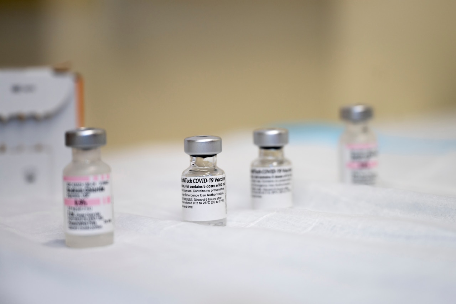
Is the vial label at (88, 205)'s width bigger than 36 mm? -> No.
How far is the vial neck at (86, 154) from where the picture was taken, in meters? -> Around 0.224 m.
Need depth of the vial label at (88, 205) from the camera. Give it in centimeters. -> Around 21.4 cm.
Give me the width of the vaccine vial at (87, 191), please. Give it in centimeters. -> Around 1.5 cm.
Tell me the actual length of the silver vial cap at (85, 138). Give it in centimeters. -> Around 1.3 cm.
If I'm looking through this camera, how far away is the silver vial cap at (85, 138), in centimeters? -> Around 21.8 cm.
